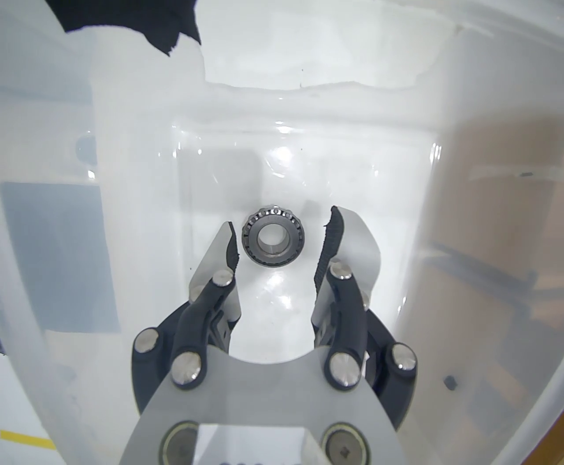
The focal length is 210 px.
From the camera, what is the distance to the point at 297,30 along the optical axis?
0.365ft

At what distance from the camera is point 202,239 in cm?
13.9

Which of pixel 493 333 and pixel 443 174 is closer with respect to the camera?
pixel 493 333

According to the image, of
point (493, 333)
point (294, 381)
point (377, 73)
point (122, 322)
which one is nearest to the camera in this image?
point (294, 381)

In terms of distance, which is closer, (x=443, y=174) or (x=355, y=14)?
(x=355, y=14)

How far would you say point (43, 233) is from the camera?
0.131 metres

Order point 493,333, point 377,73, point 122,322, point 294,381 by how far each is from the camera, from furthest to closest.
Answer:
point 122,322
point 377,73
point 493,333
point 294,381

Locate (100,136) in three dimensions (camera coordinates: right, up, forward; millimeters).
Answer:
(-103, 52, 118)

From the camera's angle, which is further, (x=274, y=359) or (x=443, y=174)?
(x=274, y=359)

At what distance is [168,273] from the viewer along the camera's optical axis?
14.3cm

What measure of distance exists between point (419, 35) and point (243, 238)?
6.32 inches

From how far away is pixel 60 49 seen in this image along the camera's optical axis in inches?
4.11

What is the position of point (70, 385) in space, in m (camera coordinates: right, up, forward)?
(-0.182, -0.142, 0.167)

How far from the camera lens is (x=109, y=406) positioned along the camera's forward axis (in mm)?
176

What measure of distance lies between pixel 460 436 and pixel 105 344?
250mm

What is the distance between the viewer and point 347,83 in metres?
0.119

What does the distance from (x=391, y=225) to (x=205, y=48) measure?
0.517 feet

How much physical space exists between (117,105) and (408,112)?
17.2cm

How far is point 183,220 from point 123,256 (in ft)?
0.159

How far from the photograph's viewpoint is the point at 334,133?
0.126 metres

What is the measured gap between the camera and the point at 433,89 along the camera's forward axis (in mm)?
121

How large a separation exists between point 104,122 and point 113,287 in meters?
0.108

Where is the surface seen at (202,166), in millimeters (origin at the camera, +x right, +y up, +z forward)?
(-45, 35, 127)
